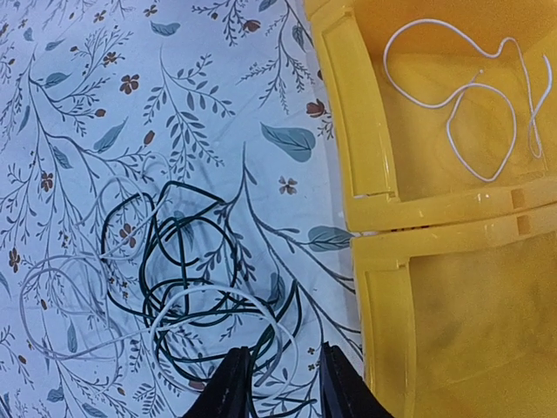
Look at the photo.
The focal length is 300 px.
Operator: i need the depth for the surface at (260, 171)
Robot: 167 mm.
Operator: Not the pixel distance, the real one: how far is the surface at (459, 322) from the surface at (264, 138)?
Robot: 164 mm.
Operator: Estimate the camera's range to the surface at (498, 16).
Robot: 114 mm.
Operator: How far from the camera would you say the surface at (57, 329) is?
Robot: 163 mm.
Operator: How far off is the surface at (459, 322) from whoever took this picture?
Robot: 151 mm.
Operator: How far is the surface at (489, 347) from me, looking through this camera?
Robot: 147 mm.
